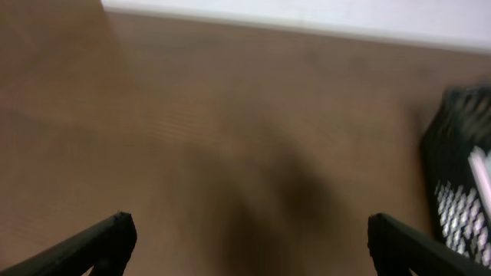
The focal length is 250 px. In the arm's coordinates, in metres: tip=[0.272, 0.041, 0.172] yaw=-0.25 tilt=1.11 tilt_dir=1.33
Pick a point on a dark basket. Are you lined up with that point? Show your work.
Dark basket: pixel (457, 134)
Where the gripper would land if it went straight down: below the image
Gap right in the image ≈ 0.216 m
Gap up in the image ≈ 0.127 m
Image right, in the arm's axes = (cos(yaw), sin(yaw)) = (cos(-0.25), sin(-0.25)) = (0.969, -0.247)
Image up, in the arm's axes = (-sin(yaw), cos(yaw)) = (0.247, 0.969)
Move = gap right × image right + gap up × image up = 0.216 × (0.969, -0.247) + 0.127 × (0.247, 0.969) = (0.241, 0.070) m
Target = tip + move = (0.272, 0.041) + (0.241, 0.070) = (0.513, 0.111) m
Length of the move = √(0.241² + 0.070²) = 0.251 m
Lined up (within 0.02 m)? 0.251 ≥ 0.02, so no
